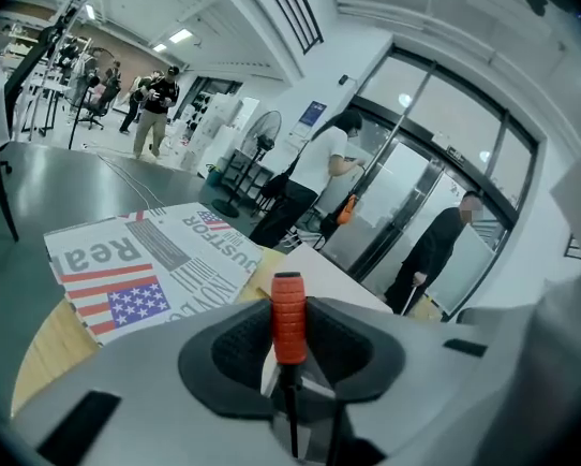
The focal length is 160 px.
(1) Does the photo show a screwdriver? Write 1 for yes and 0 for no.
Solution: 1
